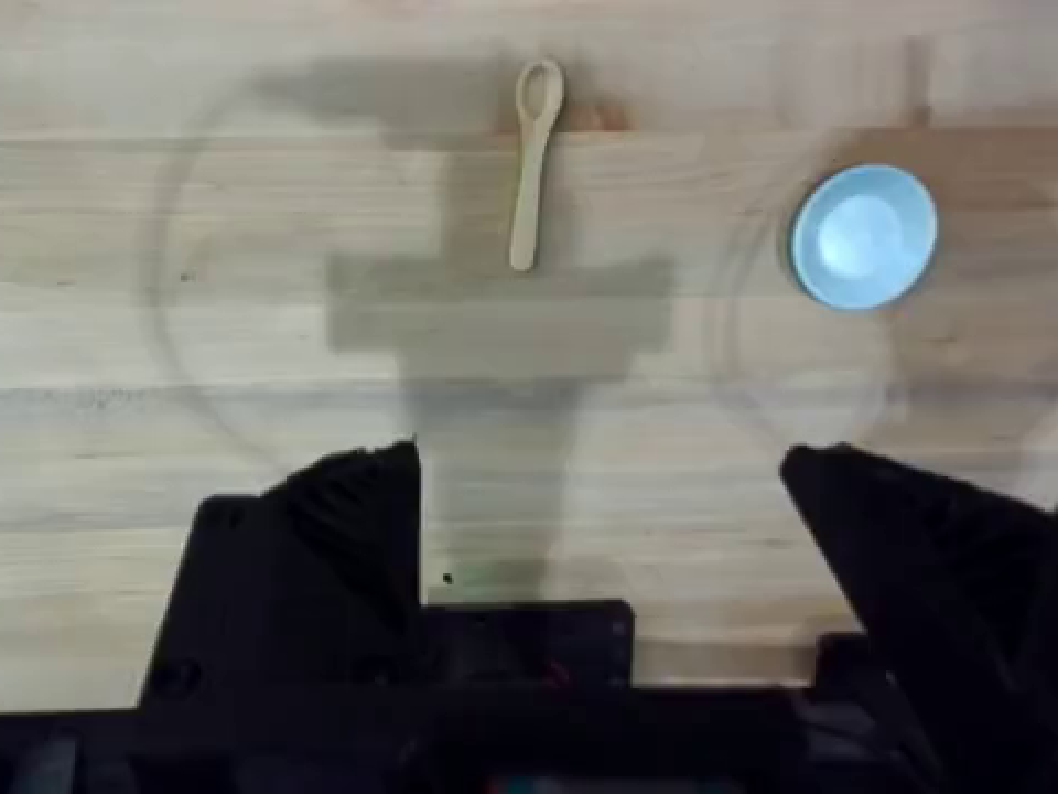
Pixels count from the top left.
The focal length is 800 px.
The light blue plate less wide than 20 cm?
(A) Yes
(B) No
(A)
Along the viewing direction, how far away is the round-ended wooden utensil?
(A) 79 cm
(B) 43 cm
(B)
